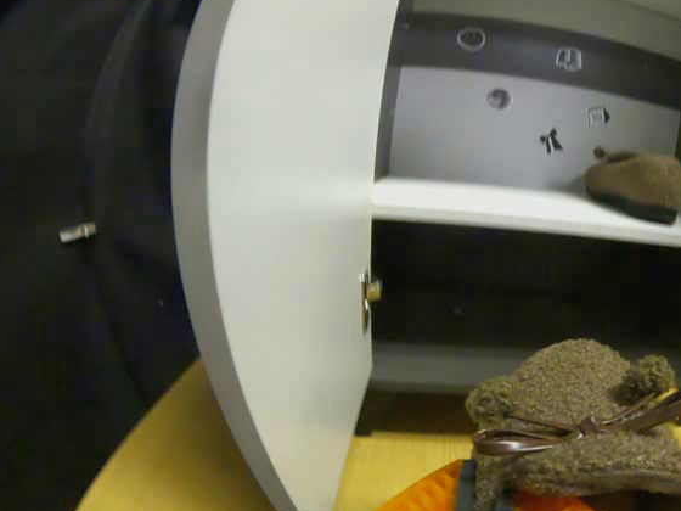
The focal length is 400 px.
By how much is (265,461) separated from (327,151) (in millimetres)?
182

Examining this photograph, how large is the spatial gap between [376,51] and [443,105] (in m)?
0.347

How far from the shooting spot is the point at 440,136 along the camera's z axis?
23.51 inches

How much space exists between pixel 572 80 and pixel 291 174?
57.8 cm

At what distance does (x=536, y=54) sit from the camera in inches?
19.74

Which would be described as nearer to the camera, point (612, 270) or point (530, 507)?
point (530, 507)

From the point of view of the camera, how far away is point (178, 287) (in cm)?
86.4

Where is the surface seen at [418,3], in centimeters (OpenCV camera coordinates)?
(8.2, -48.9, 53.0)

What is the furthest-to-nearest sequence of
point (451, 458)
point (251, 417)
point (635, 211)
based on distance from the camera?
point (451, 458) > point (635, 211) > point (251, 417)

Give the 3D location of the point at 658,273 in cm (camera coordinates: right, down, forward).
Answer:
(53.6, 2.8, 50.1)

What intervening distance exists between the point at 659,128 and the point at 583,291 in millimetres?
374

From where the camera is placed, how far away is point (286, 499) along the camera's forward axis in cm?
16.8

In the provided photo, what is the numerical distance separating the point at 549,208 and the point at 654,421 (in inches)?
12.97

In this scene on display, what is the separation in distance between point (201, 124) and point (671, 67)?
2.464 feet

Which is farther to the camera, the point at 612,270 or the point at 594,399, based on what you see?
the point at 612,270

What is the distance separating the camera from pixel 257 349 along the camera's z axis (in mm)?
152

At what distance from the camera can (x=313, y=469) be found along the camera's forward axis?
210 millimetres

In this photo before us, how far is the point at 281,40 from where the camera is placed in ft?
0.418

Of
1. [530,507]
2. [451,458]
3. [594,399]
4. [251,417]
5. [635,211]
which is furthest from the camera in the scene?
[451,458]

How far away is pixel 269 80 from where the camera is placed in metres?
0.130

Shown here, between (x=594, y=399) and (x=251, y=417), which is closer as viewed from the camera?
(x=594, y=399)

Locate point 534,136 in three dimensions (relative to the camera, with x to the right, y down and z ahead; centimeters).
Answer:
(29.9, -22.8, 55.0)

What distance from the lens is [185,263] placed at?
122 mm
